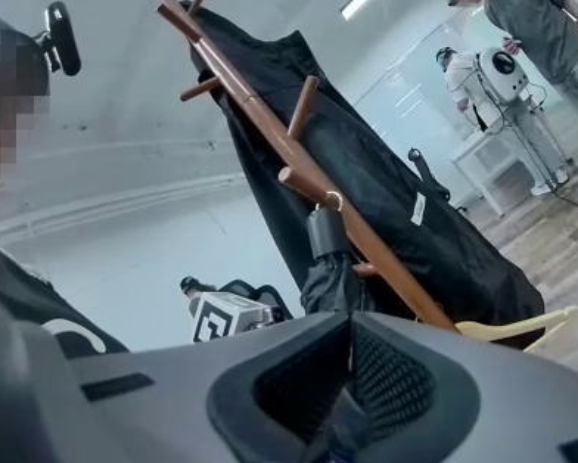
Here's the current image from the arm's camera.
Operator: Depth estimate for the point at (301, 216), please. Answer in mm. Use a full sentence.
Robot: The point at (301, 216) lies at roughly 377 millimetres from the camera.
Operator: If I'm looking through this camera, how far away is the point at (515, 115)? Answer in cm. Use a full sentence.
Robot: The point at (515, 115) sits 106 centimetres from the camera.
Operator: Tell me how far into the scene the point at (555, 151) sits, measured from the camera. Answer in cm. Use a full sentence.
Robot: Seen from the camera, the point at (555, 151) lies at a depth of 96 centimetres.
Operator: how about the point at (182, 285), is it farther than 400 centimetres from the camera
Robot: No.
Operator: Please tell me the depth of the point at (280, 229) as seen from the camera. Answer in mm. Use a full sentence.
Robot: The depth of the point at (280, 229) is 428 millimetres.
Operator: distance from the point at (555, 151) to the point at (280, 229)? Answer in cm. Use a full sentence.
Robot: The segment joining the point at (555, 151) and the point at (280, 229) has a length of 245 centimetres.
